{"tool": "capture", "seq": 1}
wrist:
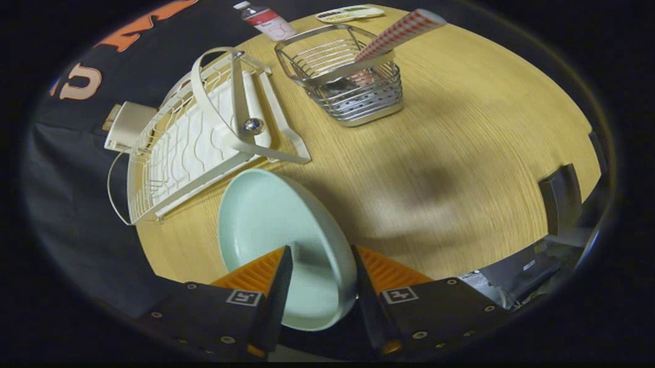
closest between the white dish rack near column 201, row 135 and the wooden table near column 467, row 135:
The wooden table.
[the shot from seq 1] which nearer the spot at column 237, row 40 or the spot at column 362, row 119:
The spot at column 362, row 119.
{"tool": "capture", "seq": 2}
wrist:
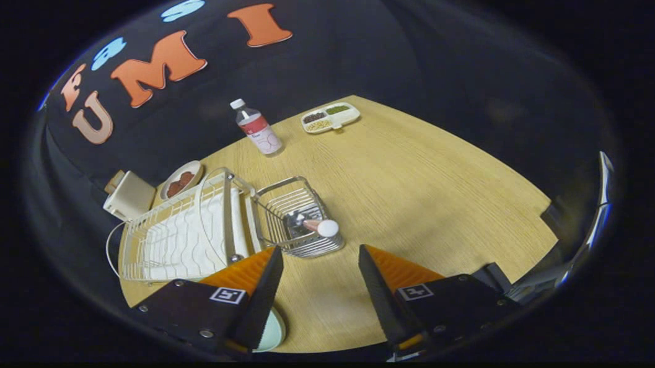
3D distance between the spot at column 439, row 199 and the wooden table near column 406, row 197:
4.8 cm.
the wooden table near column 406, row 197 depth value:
27.1 cm.
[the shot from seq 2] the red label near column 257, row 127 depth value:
39.0 cm.
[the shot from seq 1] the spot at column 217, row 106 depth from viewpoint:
28.7 cm.
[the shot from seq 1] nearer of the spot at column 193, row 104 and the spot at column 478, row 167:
The spot at column 478, row 167.
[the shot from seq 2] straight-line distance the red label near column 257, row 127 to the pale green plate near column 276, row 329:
40.6 cm.
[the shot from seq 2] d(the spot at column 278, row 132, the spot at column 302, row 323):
53.7 cm.
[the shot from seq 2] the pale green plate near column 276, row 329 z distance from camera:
17.3 cm.
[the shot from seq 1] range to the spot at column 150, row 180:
35.0 cm.
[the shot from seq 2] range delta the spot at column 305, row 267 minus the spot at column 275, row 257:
11.3 cm.
